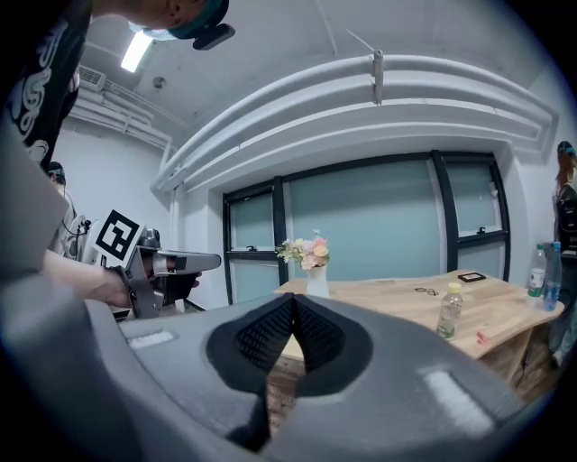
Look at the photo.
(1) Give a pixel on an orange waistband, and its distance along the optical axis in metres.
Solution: Not in frame
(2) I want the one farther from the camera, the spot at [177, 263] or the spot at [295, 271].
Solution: spot at [295, 271]
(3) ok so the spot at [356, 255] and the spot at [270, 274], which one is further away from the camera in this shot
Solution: spot at [270, 274]
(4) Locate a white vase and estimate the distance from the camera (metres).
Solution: [315, 283], 0.5 m
